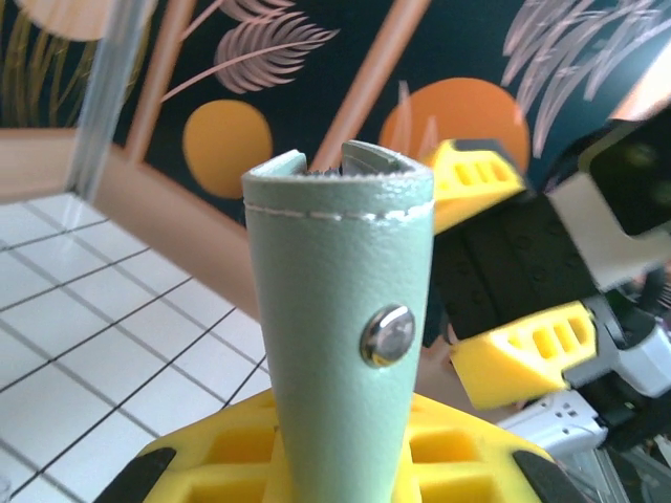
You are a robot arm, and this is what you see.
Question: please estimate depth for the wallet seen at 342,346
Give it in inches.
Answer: Around 1.7 in.

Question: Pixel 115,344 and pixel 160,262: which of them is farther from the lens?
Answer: Pixel 160,262.

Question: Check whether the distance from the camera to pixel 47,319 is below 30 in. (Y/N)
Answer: Y.

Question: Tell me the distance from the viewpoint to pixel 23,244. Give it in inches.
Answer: Around 24.9 in.

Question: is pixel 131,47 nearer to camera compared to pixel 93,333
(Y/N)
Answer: N.

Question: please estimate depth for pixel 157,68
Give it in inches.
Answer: Around 29.5 in.

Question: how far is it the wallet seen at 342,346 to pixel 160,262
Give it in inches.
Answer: Around 30.9 in.

